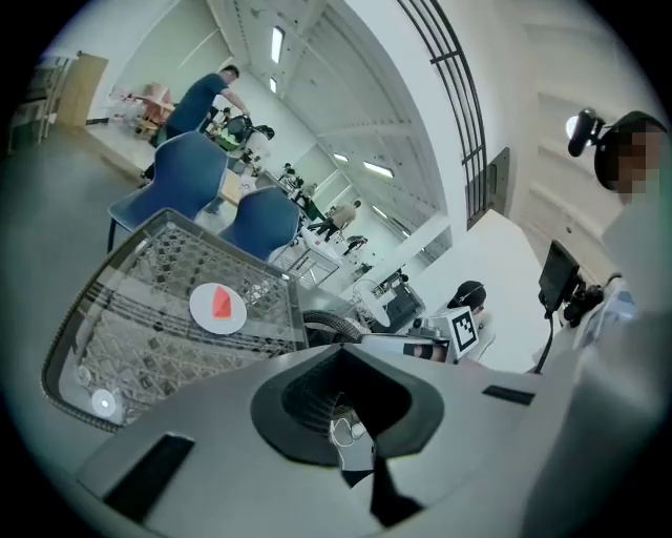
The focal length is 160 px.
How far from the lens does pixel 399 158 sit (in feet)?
8.675

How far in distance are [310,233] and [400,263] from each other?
5.681ft

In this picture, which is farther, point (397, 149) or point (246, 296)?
point (397, 149)

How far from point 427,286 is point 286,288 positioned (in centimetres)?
318.3

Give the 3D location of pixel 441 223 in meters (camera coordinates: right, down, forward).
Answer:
(1.916, -0.816, 2.531)

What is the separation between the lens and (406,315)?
2.480 meters

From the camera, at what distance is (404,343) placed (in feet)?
0.642

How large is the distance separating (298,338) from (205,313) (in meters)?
0.315

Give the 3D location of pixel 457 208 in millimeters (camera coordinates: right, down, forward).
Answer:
(2182, -1074, 2363)

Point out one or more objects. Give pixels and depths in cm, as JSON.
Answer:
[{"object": "slice", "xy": [223, 303], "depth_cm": 35.2}]

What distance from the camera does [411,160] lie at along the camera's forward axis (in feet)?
7.935

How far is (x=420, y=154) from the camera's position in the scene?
2098mm

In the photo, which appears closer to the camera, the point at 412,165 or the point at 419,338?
the point at 419,338

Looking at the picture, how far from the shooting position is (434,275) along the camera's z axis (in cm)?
304.7

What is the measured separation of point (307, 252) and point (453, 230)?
290.8 cm

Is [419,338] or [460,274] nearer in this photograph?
[419,338]

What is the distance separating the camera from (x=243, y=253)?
0.581 m

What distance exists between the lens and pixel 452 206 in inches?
89.60
